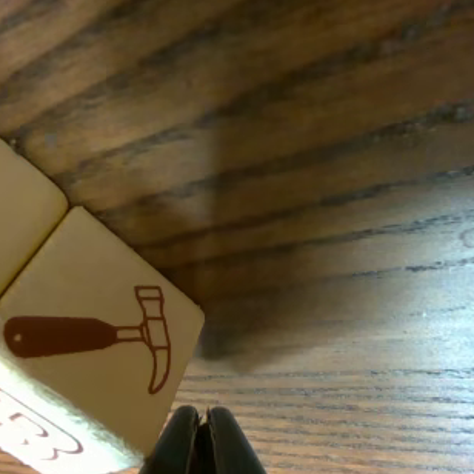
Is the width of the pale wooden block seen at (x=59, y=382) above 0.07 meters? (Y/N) N.
